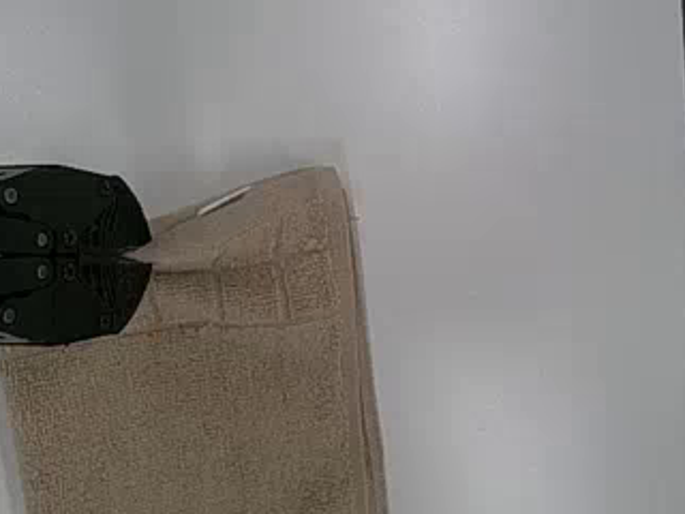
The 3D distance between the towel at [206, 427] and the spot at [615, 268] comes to 27.2 cm.
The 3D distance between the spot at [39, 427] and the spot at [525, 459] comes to 27.6 cm.
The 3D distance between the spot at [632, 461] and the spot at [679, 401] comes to 5.6 cm.
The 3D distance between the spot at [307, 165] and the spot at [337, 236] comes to 4.0 cm.
